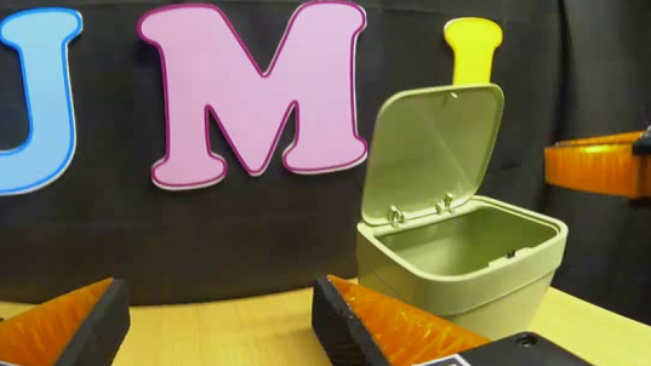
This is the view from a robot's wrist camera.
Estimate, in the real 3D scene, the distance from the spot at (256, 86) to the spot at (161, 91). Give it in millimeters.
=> 139 millimeters
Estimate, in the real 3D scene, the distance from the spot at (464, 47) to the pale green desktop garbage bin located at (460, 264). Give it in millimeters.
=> 451 millimeters
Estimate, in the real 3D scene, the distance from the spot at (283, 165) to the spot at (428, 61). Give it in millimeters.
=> 339 millimeters
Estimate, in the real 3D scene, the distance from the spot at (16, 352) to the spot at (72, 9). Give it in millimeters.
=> 534 millimeters
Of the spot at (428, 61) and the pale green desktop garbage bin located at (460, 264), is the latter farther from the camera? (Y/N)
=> N
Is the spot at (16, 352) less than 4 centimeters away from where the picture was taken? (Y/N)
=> N
